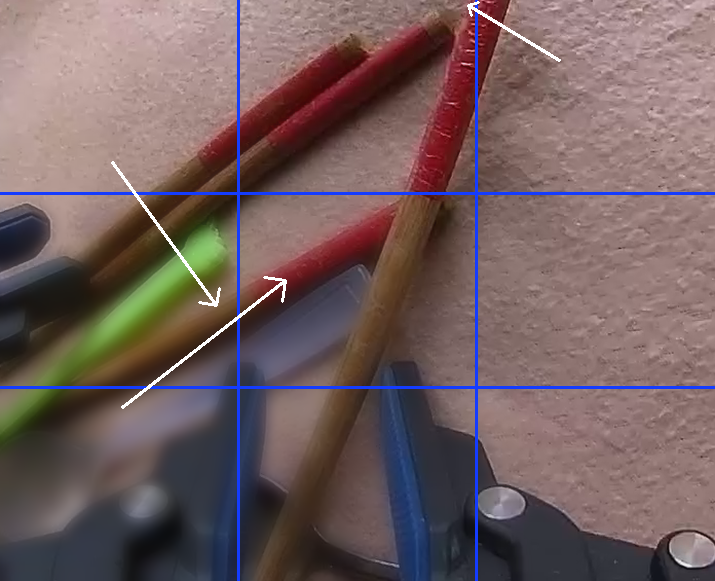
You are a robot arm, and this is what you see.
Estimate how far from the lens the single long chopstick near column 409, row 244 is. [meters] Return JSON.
{"estimate_m": 0.11}

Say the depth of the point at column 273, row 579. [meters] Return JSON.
{"estimate_m": 0.13}

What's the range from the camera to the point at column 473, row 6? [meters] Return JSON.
{"estimate_m": 0.11}

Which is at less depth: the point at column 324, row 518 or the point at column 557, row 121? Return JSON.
{"estimate": "point at column 557, row 121"}

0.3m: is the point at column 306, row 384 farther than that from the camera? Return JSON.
{"estimate": false}

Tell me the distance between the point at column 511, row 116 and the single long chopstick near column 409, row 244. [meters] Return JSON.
{"estimate_m": 0.03}

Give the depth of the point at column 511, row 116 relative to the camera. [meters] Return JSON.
{"estimate_m": 0.12}

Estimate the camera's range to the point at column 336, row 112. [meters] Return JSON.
{"estimate_m": 0.13}

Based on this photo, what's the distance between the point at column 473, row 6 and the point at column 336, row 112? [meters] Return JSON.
{"estimate_m": 0.04}

